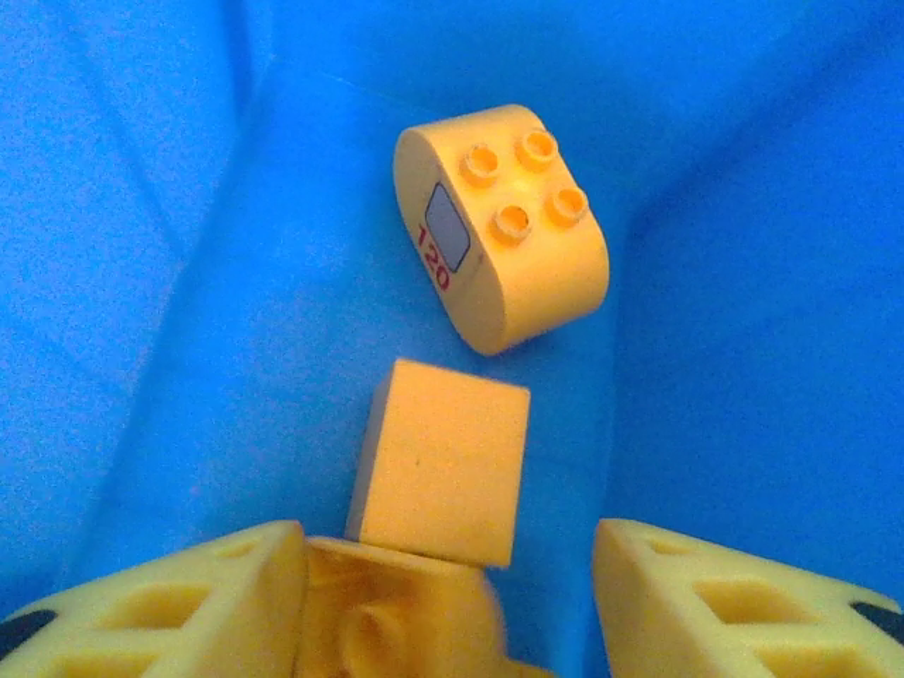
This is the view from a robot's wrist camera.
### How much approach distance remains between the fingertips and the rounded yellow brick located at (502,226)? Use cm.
5.7

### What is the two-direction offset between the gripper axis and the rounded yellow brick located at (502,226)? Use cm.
right: 1.3, then up: 4.0

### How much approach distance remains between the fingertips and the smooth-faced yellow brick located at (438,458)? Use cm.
2.6

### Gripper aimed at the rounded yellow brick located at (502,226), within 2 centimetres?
No.

